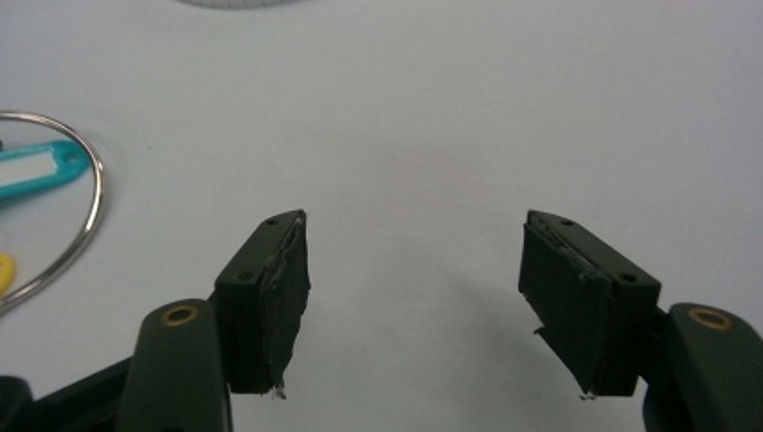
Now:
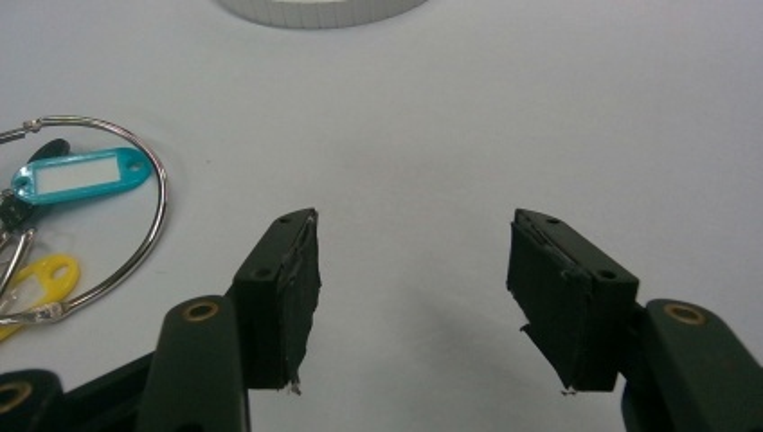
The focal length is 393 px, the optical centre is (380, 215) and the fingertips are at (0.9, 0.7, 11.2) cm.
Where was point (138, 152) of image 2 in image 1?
[73, 143]
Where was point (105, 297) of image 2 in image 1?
[43, 291]
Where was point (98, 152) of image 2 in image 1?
[32, 146]
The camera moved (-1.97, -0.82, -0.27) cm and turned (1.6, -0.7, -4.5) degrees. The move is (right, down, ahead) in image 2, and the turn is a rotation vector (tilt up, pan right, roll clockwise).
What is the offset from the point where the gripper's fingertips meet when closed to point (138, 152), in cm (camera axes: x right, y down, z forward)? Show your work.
In image 1: (73, 143)
Lens distortion: small
Corrected for the turn = (73, 143) rotated by (-1.6, 0.7, 4.5) degrees = (88, 132)
Disparity in x = 88 - 138 = -50 px
Pixels from centre = 88 - 380 = -292 px
Depth = (focal length * move right - pixels from centre * move ahead) / disparity = (393 * (-1.97) - (-292) * (-0.27)) / (-50) = (-774.21 - 78.84) / (-50) = -853.05 / (-50) = 17.1 cm
Right of the camera ~ -10.7 cm
Down from the camera ~ -2.8 cm
From the fingertips = (right, down, depth) - fingertips = (-10.7, -2.8, 17.1) - (0.9, 0.7, 11.2) = (-11.6, -3.5, 5.9) cm
Would the fingertips close on that exact spot? no
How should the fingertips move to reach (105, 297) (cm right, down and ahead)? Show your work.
In image 1: (43, 291)
Lens distortion: small
Corrected for the turn = (43, 291) rotated by (-1.6, 0.7, 4.5) degrees = (44, 275)
Disparity in x = 44 - 105 = -61 px
Pixels from centre = 44 - 380 = -336 px
Depth = (focal length * move right - pixels from centre * move ahead) / disparity = (393 * (-1.97) - (-336) * (-0.27)) / (-61) = (-774.21 - 90.72) / (-61) = -864.93 / (-61) = 14.2 cm
Right of the camera ~ -10.1 cm
Down from the camera ~ 3.0 cm
From the fingertips = (right, down, depth) - fingertips = (-10.1, 3.0, 14.2) - (0.9, 0.7, 11.2) = (-11.0, 2.3, 3.0) cm
Would the fingertips close on that exact spot? no
